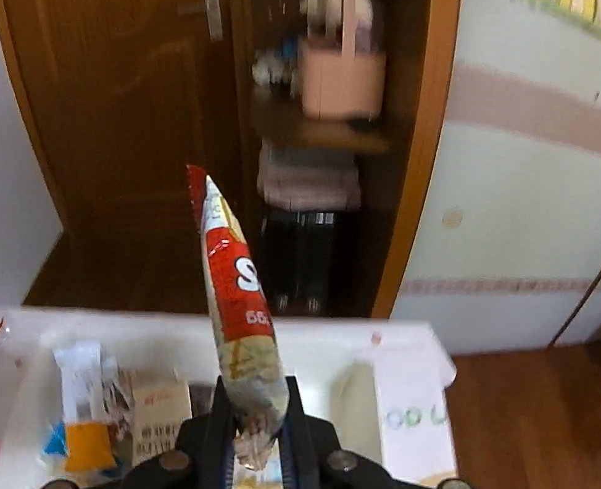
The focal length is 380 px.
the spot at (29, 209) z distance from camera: 48.6 inches
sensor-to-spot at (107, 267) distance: 55.8 inches
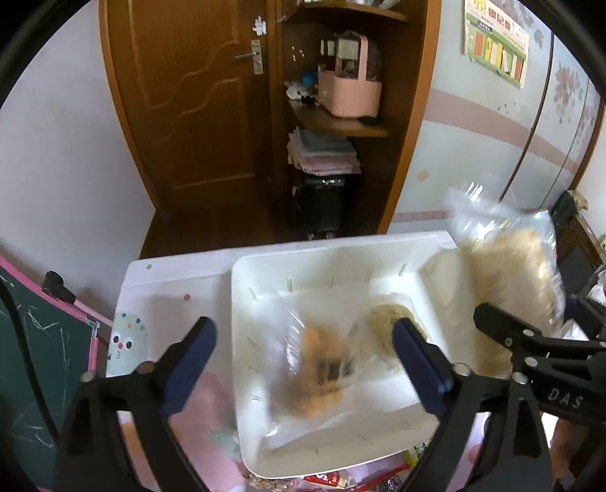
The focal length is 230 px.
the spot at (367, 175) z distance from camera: 36.4 inches
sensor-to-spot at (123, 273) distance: 37.7 inches
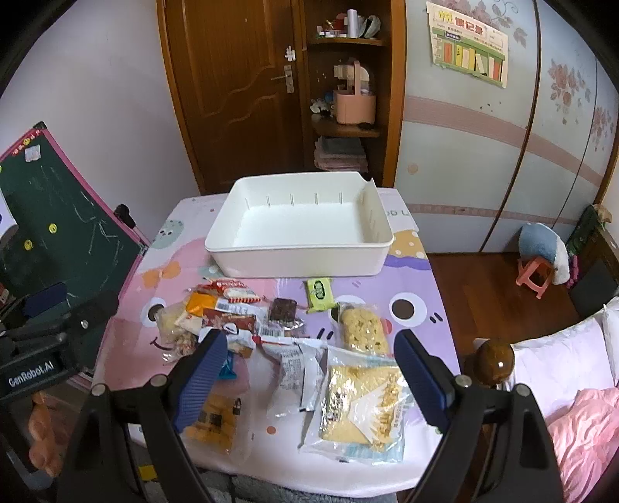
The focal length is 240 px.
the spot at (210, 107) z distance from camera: 47.9 inches
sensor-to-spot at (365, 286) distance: 16.0 inches
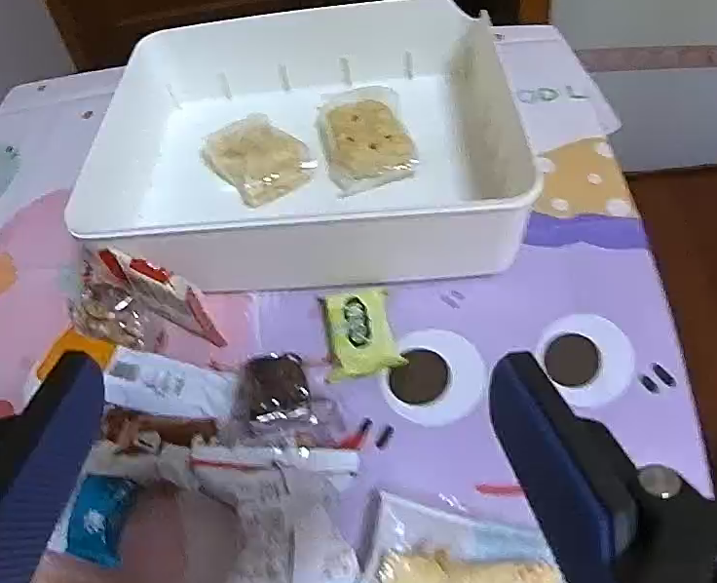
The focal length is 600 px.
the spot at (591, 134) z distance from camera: 19.0 inches
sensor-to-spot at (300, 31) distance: 19.6 inches
